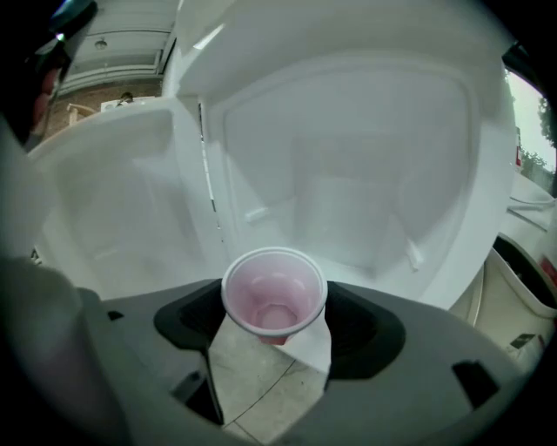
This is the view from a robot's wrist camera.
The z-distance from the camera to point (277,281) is 96 mm.
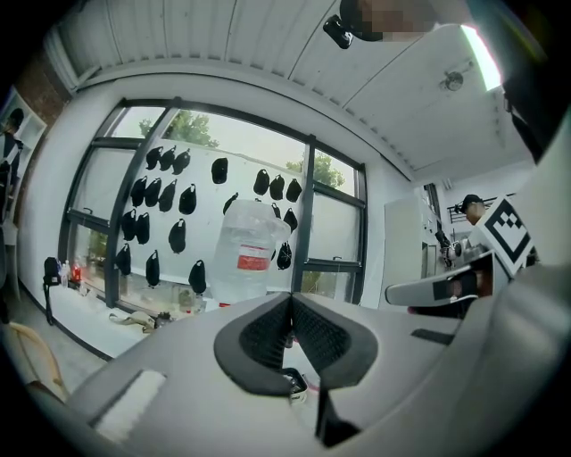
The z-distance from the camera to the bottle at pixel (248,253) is 530 mm.
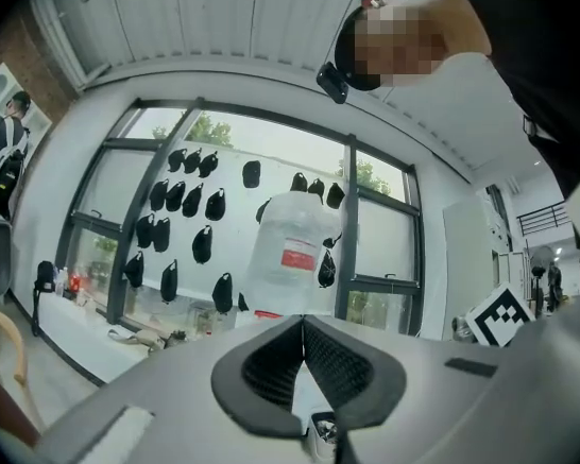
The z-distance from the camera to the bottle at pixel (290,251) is 543 mm.
